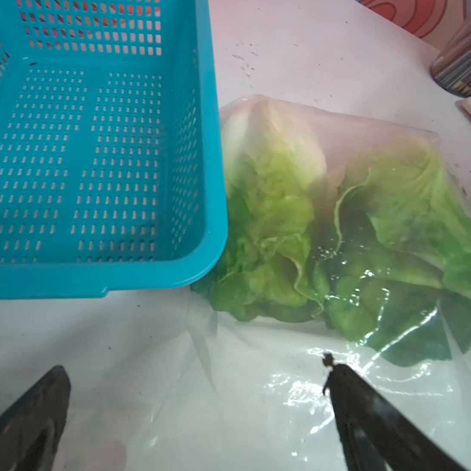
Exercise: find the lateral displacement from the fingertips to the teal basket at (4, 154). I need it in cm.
Something like 20.1 centimeters to the left.
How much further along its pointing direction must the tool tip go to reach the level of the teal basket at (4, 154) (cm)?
That'd be 23.2 centimeters.
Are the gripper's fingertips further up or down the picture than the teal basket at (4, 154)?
In the picture, the gripper's fingertips appear further down.
